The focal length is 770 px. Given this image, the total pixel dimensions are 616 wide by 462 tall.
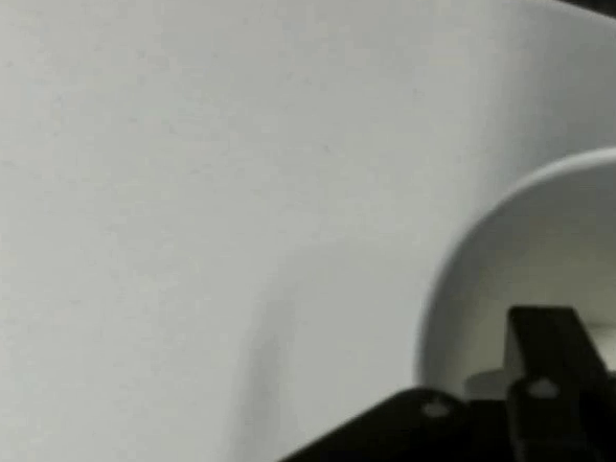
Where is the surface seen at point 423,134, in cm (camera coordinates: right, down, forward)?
(3.4, -2.9, 22.7)

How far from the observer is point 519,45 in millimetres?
219

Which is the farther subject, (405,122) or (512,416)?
(405,122)

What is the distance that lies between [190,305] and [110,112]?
61mm

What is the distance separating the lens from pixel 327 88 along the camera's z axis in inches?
8.85

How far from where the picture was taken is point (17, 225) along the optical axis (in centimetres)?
23.8

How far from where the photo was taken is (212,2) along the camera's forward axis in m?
0.221

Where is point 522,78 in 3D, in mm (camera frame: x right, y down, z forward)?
(63, -45, 222)

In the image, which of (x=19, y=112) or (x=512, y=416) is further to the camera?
(x=19, y=112)

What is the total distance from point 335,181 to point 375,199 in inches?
0.53

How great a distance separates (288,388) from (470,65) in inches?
4.54

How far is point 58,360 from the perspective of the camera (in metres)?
0.248

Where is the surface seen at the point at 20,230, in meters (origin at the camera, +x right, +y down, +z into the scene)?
(-0.084, 0.000, 0.238)

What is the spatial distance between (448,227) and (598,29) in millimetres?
72

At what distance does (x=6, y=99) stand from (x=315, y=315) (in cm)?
10.7

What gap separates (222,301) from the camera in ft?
0.792

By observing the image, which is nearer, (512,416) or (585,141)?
(512,416)

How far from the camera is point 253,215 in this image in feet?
0.769

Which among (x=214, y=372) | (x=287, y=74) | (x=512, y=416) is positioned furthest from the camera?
(x=214, y=372)

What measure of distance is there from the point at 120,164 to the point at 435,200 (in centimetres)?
9.3

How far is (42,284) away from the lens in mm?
242

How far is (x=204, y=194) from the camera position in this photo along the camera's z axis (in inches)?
9.20

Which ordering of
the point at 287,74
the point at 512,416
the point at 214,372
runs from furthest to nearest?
the point at 214,372, the point at 287,74, the point at 512,416
